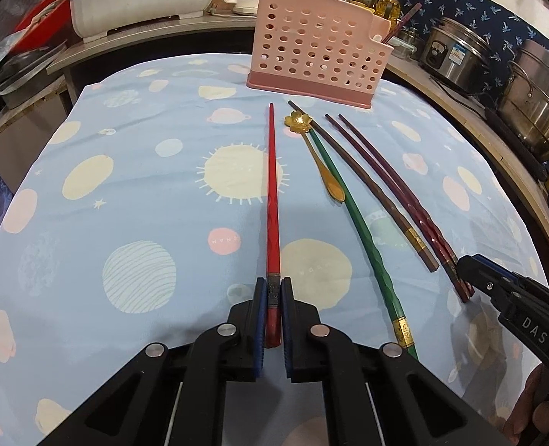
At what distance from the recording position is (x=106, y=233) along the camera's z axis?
0.127 meters

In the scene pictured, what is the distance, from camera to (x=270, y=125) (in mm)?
218

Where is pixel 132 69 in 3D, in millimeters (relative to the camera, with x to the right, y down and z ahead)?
(-259, -280, 303)

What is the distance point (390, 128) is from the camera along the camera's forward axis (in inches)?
10.65

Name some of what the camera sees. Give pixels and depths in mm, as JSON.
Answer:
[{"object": "counter", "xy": [139, 159], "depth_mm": 169}, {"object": "pink holder", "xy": [311, 48], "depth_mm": 229}, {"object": "green chopstick", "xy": [356, 218], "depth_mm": 163}, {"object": "red chopstick", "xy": [272, 189], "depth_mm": 166}]

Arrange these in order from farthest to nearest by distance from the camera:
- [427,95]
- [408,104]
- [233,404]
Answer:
[427,95], [408,104], [233,404]

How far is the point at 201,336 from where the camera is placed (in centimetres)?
6.9

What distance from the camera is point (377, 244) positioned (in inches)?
6.13

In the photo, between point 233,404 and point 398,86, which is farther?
point 398,86

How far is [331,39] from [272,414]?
0.350 meters

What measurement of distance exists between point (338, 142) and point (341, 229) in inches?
4.32

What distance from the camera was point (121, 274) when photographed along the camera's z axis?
0.378 feet

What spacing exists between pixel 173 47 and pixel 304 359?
628 mm

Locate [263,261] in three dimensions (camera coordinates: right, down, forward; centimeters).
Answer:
(-0.7, 2.2, 13.6)

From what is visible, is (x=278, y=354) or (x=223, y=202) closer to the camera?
(x=278, y=354)

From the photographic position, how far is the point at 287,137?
212 mm

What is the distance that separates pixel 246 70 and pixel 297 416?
1.333 ft

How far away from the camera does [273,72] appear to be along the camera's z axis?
26.0 cm
